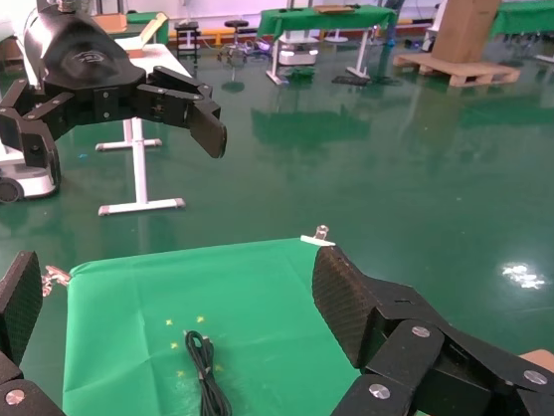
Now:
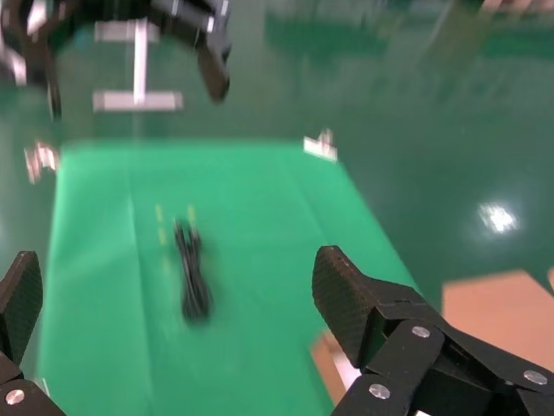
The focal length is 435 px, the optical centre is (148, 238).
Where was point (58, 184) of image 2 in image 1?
[69, 300]
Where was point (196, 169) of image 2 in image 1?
[201, 269]
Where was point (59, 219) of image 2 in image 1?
[71, 333]
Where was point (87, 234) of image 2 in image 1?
[99, 346]
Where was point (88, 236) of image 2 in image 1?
[100, 348]
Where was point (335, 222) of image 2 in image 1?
hidden
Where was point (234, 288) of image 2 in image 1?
[251, 390]
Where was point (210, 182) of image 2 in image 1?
[216, 281]
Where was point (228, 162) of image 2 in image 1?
[231, 259]
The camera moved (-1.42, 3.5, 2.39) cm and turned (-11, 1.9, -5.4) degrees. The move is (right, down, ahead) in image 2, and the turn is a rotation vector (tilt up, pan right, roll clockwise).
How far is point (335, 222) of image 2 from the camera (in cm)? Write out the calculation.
In image 1: hidden, so can't triangulate
Depth by eye ~ 75.3 cm
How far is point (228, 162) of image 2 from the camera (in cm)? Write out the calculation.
In image 1: (231, 259)
Lens distortion: small
With the camera's turn undone = (231, 259) rotated by (11, -1.9, 5.4) degrees = (218, 182)
Shift in y = 182 - 162 = 20 px
Pixels from centre = 182 - 238 = -56 px
Depth = (focal length * move down - pixels from centre * move ahead) / shift = (435 * 3.5 - (-56) * 2.39) / 20 = (1522.5 - (-133.84)) / 20 = 1656.34 / 20 = 82.8 cm
